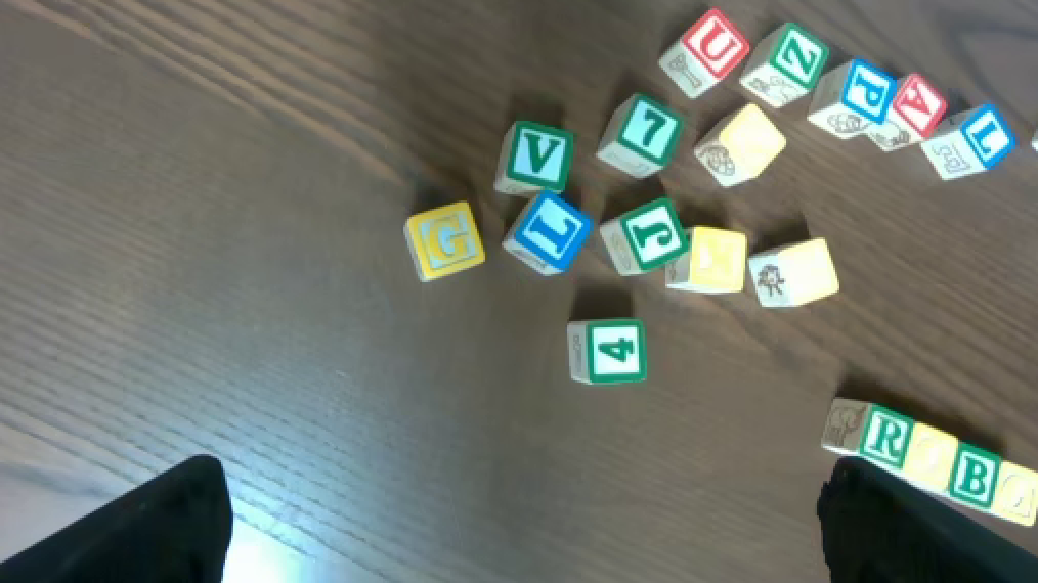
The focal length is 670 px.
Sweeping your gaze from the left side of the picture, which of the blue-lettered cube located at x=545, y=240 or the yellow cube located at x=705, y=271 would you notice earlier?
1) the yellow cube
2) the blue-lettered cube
2) the blue-lettered cube
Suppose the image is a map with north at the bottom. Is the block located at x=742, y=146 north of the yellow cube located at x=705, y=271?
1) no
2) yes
1) no
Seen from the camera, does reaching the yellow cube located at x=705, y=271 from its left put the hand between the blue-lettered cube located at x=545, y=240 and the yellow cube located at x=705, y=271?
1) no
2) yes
2) yes
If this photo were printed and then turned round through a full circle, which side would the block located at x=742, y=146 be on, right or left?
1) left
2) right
2) right
